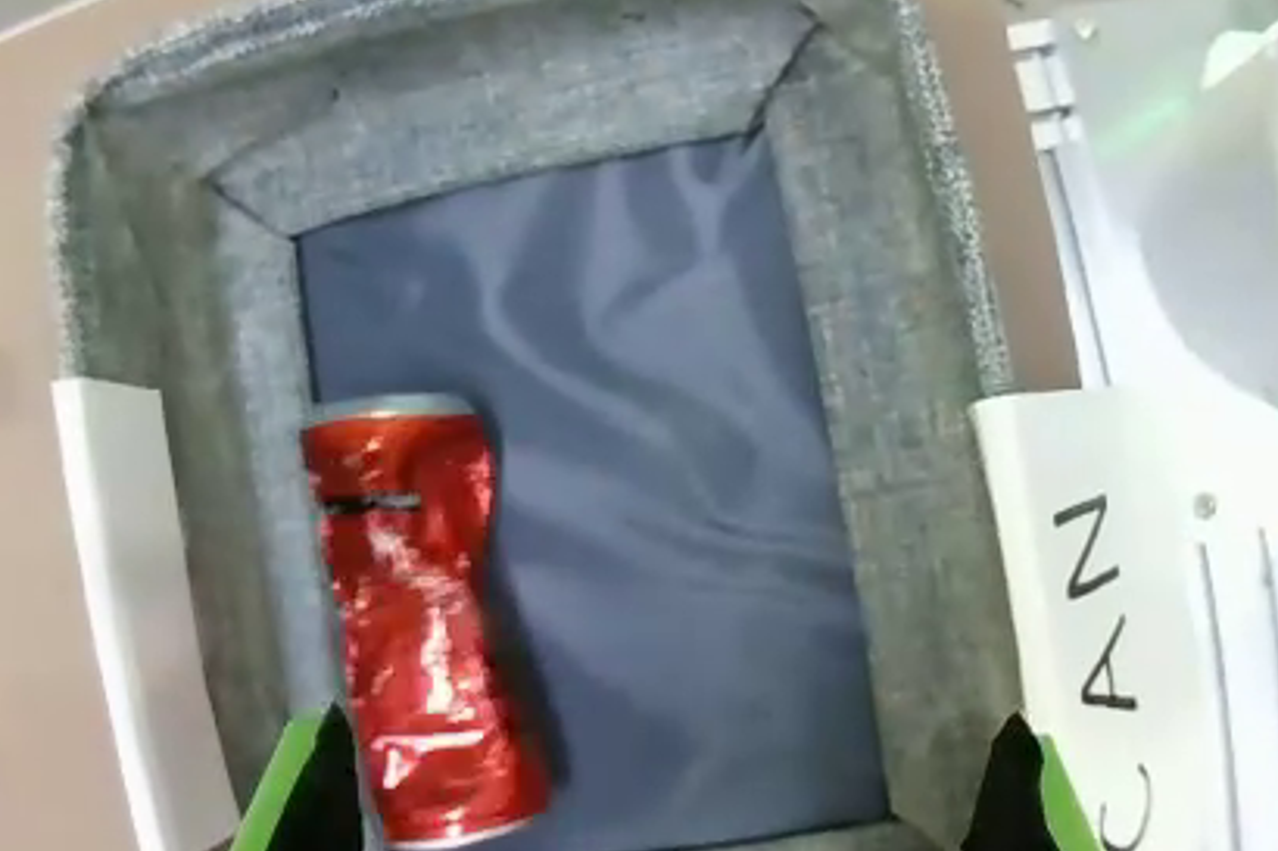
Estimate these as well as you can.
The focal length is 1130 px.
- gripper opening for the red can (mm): 43
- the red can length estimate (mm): 122
